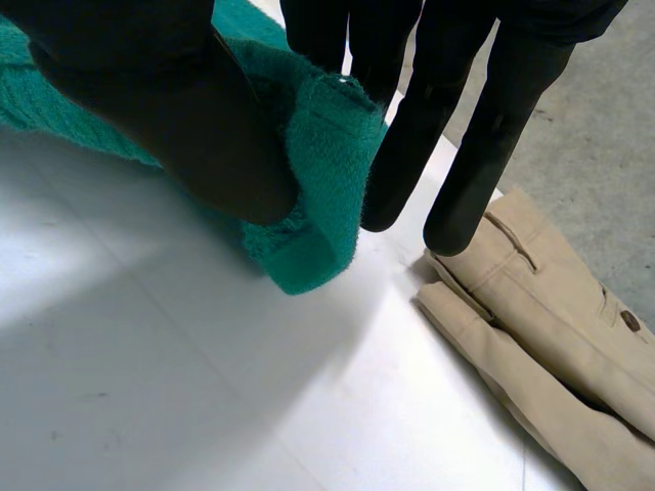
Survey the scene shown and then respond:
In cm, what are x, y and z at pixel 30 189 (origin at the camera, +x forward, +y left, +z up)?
(13.6, 10.0, 1.8)

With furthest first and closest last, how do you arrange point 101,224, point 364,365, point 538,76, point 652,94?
point 652,94 > point 364,365 > point 101,224 > point 538,76

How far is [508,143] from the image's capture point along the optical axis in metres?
0.133

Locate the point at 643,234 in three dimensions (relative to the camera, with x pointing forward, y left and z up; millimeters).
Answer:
(523, -419, 10)

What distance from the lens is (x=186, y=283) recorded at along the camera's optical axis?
152 mm

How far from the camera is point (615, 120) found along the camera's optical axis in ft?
1.622

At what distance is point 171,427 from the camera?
0.407ft

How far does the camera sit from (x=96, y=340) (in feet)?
0.410

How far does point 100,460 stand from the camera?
0.110 meters

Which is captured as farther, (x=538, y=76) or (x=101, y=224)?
(x=101, y=224)

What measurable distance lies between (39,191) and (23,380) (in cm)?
6.3

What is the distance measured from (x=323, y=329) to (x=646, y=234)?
54.4 cm

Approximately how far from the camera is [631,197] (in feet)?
1.691

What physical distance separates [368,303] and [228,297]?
7.8cm

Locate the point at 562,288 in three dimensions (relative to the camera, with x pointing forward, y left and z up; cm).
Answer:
(23.7, -14.1, -2.8)

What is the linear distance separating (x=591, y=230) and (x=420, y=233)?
0.395 meters

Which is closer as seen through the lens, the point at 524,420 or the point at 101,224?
the point at 101,224

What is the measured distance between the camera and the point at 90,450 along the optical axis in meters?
0.110

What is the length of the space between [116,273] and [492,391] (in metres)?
0.188

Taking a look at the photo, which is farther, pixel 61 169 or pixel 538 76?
pixel 61 169

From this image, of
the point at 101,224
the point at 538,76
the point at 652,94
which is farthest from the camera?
the point at 652,94

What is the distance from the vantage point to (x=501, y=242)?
0.767 feet
